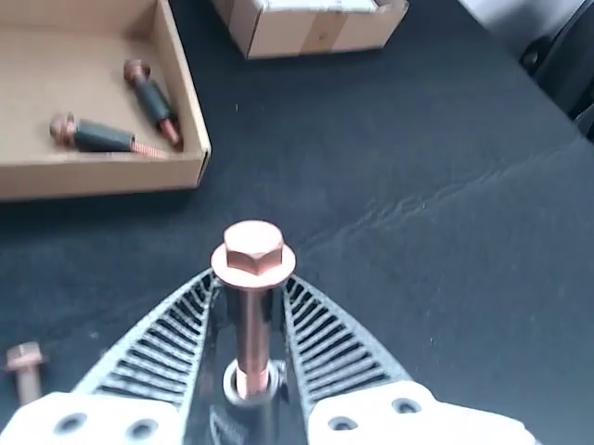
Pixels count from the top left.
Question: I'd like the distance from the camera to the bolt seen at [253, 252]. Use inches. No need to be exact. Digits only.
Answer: 4

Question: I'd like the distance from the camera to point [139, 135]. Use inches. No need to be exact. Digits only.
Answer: 11

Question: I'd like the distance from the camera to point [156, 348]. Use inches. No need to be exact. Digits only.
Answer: 4

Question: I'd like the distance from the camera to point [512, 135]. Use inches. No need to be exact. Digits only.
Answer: 19

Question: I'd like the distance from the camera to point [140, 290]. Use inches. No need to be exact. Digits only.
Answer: 9

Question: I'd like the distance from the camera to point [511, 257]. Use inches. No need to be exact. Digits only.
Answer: 15

